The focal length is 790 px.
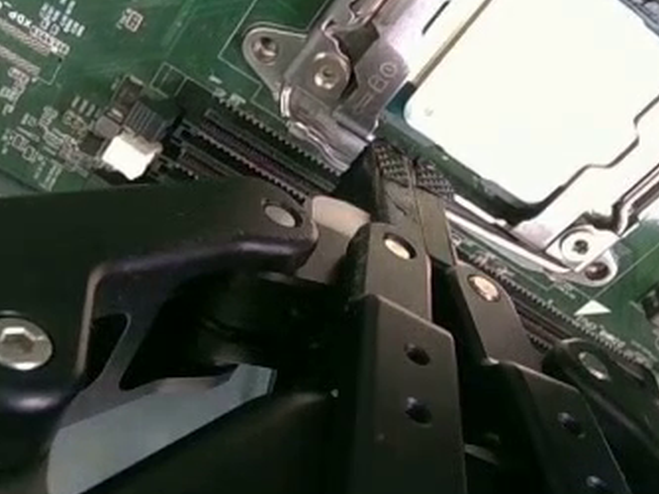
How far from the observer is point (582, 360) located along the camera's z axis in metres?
0.120

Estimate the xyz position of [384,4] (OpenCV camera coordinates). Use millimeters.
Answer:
(10, -46, 147)

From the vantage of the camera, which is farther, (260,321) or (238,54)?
(238,54)

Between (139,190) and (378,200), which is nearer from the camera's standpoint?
(139,190)

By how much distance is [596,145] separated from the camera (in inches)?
6.31

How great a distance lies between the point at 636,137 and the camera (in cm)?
15.9

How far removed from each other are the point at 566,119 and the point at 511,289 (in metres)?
0.050

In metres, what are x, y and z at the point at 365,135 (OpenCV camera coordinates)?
(0.007, -0.023, 0.163)

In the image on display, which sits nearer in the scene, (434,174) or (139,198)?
(139,198)

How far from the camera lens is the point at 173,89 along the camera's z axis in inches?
6.58

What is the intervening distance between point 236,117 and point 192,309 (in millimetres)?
72

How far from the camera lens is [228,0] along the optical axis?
0.155 m

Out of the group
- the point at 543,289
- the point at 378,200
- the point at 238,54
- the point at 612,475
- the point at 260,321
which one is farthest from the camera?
the point at 543,289

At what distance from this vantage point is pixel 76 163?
180 millimetres

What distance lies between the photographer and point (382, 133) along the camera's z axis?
0.544 ft

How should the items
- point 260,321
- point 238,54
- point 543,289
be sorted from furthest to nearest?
point 543,289 → point 238,54 → point 260,321

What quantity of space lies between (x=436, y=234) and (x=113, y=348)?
0.063m

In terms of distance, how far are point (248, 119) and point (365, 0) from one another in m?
0.038

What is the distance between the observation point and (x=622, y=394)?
0.376ft

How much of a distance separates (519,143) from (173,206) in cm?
8.5

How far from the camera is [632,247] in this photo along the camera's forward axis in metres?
0.183

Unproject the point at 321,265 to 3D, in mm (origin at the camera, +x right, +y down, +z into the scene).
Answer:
(-1, 3, 114)

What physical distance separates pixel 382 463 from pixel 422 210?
74 millimetres
